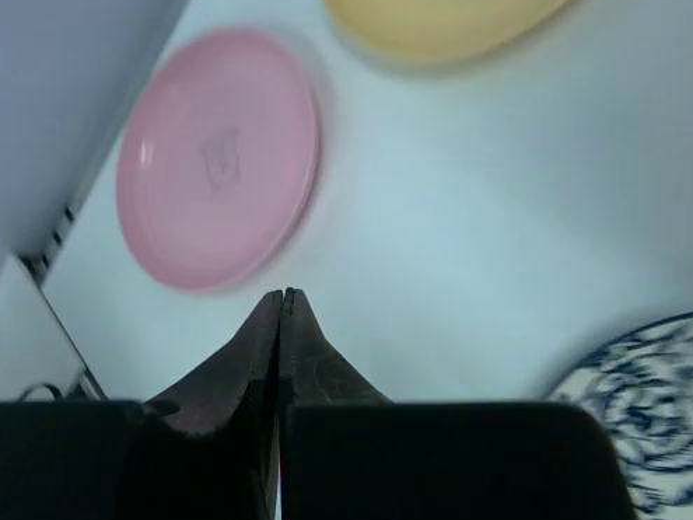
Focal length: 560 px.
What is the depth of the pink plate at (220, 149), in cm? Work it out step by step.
Actual size ~ 19.7 cm
Edge pixels: (182, 288), (254, 30)
Size in the image = sqrt((254 - 182)**2 + (288 - 30)**2) = 268 px
Distance = focal length * actual size / size in the image = 560 * 19.7 / 268 = 41.2 cm
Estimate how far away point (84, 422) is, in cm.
3.3
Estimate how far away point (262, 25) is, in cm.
41.9
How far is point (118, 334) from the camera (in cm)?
46.5
